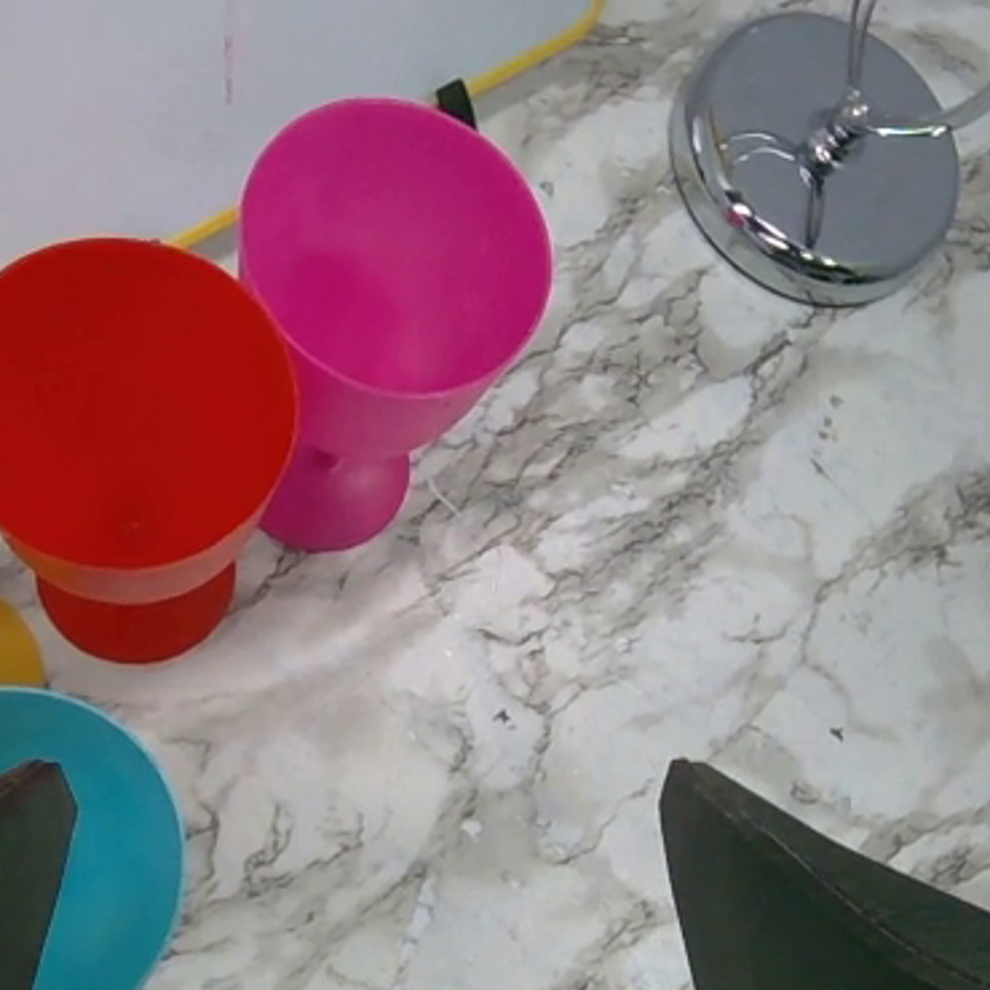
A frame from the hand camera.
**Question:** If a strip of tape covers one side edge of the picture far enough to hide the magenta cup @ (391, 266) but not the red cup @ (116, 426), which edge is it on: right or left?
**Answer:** Right

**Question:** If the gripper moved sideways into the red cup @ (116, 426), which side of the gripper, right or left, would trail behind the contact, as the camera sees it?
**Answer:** Right

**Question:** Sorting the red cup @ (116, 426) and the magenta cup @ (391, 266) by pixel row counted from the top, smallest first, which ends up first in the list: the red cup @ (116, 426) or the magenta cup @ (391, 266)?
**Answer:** The magenta cup

